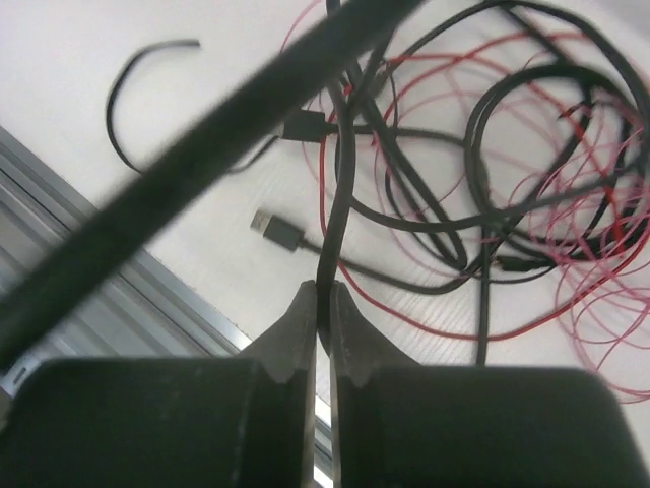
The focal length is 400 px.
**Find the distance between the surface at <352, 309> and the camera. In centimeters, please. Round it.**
11

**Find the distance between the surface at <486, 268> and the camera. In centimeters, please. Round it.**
29

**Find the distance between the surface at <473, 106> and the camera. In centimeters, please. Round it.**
30

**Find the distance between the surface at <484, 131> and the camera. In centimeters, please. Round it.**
30

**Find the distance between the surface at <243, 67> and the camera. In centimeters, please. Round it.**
32

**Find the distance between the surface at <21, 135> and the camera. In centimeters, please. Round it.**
34

